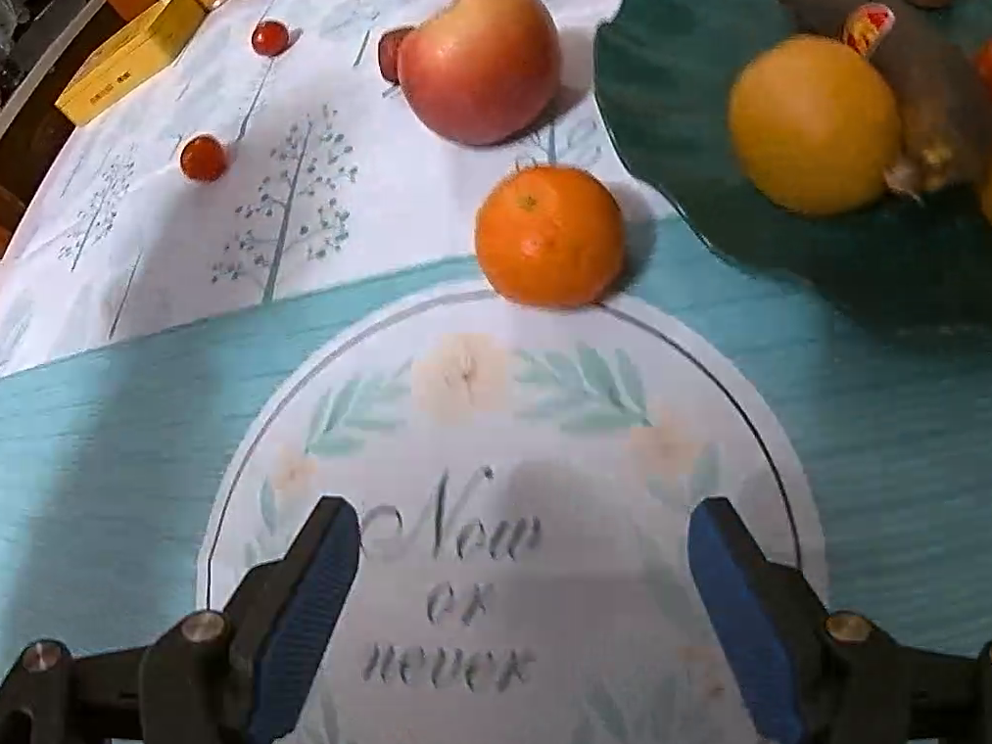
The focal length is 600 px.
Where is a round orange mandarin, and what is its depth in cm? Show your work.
Pixel: (551, 234)
Endpoints: (473, 236), (626, 236)
Size in pixels = 626 - 473 = 153 px
Physical size ≈ 4.5 cm
Depth = focal length × physical size / size in pixels = 600 × 4.5 / 153 = 17.6 cm
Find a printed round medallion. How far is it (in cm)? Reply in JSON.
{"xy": [512, 586], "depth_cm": 15.5}
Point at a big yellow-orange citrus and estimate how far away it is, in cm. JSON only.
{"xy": [816, 124], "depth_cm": 13.8}
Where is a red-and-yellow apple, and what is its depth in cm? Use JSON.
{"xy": [488, 61], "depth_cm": 19.6}
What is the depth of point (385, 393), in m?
0.20
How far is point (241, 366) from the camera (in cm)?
22.8
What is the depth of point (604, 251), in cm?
16.6
